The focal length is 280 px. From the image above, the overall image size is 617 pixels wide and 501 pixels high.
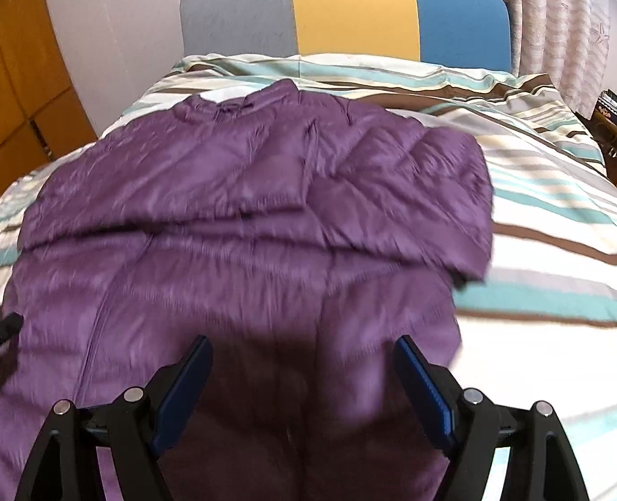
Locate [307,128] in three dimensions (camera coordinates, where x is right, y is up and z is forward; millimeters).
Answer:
(0, 113, 239)

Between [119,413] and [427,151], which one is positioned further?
[427,151]

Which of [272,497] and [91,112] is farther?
[91,112]

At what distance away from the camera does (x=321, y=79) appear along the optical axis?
26.25 inches

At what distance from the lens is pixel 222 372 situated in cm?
12.9

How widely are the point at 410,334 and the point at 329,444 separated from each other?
0.07 metres

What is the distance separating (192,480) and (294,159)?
21.8cm

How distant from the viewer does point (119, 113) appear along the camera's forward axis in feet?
3.82

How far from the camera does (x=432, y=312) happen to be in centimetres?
13.5

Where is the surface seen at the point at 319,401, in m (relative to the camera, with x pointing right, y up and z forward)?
(0.006, -0.073, 0.120)

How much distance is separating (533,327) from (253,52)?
3.064 feet

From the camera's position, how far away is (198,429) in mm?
112

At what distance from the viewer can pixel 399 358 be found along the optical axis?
4.17 inches

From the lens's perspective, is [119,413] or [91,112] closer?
[119,413]

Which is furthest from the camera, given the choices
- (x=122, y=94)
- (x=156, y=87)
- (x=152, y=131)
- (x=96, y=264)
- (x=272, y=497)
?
(x=122, y=94)

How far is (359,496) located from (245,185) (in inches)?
7.59

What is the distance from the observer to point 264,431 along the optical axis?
11.4 centimetres

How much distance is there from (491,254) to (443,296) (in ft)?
0.18

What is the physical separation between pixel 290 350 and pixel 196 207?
4.57 inches

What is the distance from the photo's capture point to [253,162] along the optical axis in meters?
0.20

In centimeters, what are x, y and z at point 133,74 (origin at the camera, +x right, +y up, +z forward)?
(-87.7, 92.4, 99.3)

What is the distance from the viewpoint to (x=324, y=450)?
10.3cm

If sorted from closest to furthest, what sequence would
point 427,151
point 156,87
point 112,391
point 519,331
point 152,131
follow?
point 112,391 < point 519,331 < point 427,151 < point 152,131 < point 156,87
